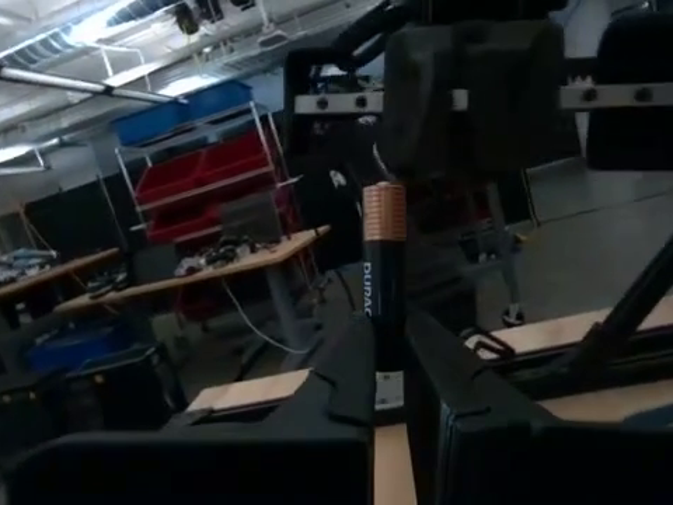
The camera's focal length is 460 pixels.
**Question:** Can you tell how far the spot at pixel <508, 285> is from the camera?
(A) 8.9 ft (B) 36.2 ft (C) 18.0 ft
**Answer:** A

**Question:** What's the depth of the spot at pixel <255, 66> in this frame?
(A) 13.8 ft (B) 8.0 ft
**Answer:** A

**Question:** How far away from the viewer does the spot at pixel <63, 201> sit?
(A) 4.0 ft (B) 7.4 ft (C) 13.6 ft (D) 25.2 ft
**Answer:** C

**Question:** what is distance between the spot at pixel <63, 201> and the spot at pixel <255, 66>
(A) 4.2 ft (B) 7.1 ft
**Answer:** B

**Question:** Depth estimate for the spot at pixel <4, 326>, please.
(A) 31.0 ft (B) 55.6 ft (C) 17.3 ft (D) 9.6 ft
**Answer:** D

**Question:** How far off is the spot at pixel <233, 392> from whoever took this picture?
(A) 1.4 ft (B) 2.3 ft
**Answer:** B

